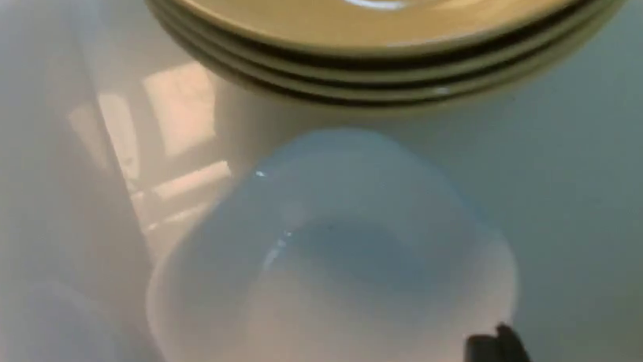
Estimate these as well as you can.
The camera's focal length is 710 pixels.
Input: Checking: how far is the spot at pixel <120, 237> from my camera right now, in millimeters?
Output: The camera is 352 millimeters from the spot at pixel <120, 237>.
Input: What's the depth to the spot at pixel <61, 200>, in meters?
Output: Somewhere near 0.348 meters.
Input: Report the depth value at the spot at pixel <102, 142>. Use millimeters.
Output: The spot at pixel <102, 142> sits about 378 millimeters away.
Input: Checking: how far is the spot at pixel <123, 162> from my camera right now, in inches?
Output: About 14.6 inches from the camera.
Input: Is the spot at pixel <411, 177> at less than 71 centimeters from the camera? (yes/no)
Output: Yes
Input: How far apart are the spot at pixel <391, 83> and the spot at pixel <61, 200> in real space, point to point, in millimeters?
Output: Around 173 millimeters, point to point.
